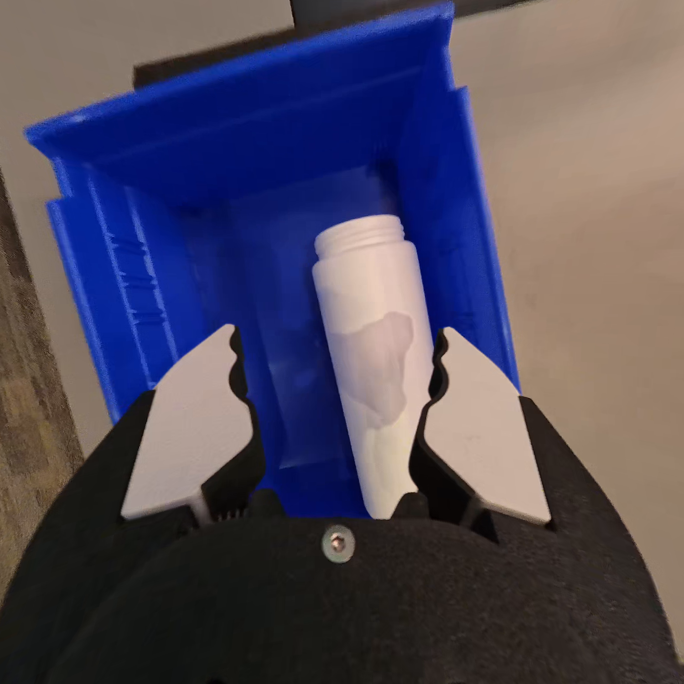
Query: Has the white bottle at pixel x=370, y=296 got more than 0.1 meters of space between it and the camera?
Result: Yes
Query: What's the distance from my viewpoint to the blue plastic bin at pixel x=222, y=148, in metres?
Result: 0.179 meters
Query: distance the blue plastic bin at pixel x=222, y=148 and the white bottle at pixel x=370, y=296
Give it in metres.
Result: 0.131 meters
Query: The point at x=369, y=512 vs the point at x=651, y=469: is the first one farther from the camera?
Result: No
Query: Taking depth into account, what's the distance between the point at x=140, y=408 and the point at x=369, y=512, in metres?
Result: 0.186 meters
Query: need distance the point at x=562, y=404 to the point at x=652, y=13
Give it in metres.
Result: 0.297 meters
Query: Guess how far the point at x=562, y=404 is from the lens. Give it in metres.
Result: 0.244 meters
